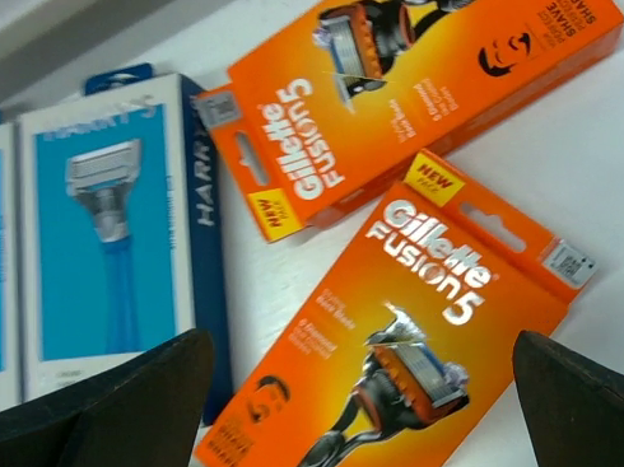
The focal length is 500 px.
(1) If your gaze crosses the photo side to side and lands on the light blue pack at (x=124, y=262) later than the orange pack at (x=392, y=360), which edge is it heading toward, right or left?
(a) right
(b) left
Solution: (b)
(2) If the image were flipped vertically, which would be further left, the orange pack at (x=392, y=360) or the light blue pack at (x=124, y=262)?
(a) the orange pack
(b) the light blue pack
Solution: (b)
